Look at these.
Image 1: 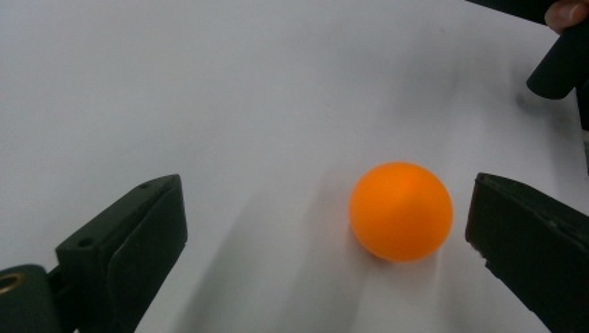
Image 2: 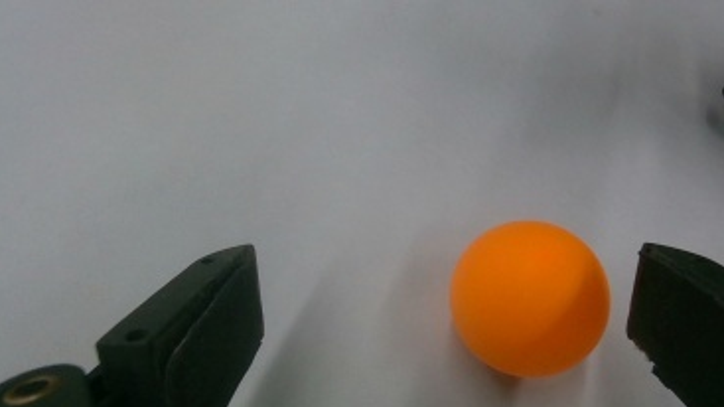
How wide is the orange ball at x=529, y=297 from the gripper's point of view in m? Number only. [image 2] 0.038
